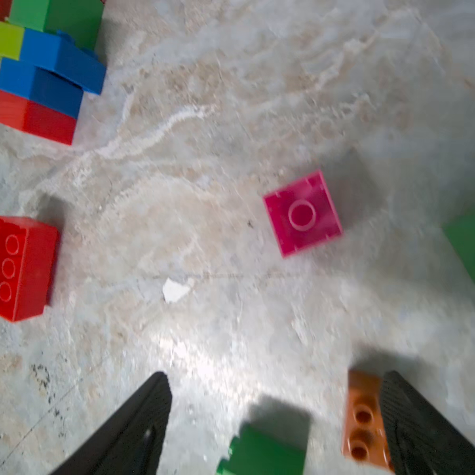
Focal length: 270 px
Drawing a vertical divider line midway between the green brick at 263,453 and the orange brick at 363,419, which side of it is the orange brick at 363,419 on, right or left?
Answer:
right
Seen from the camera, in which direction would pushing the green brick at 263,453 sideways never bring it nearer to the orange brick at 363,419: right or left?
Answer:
left
